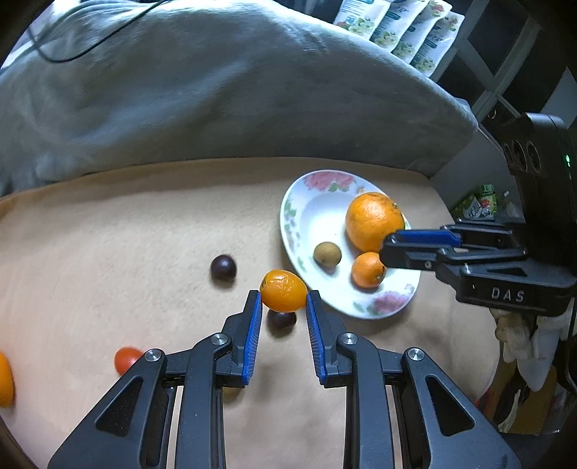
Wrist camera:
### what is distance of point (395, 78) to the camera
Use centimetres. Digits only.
18.5

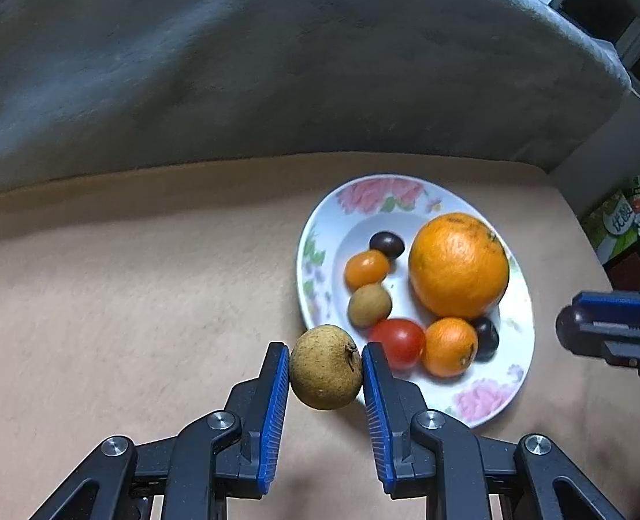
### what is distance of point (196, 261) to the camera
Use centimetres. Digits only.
20.8

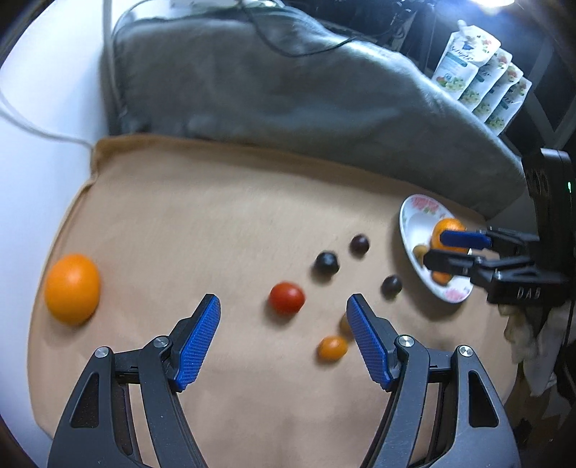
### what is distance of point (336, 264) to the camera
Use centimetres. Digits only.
22.8

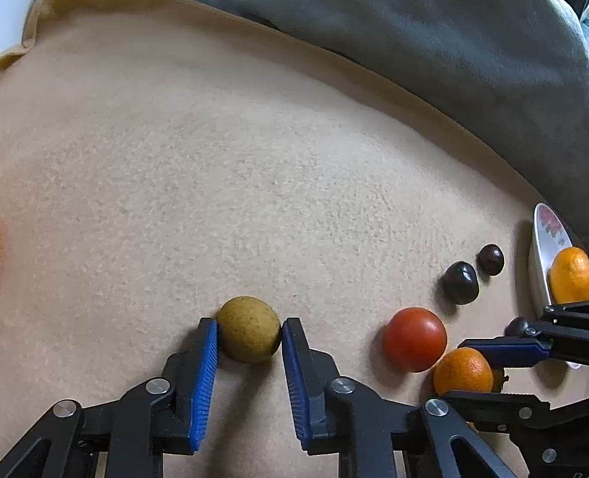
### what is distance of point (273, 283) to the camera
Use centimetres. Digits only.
14.0

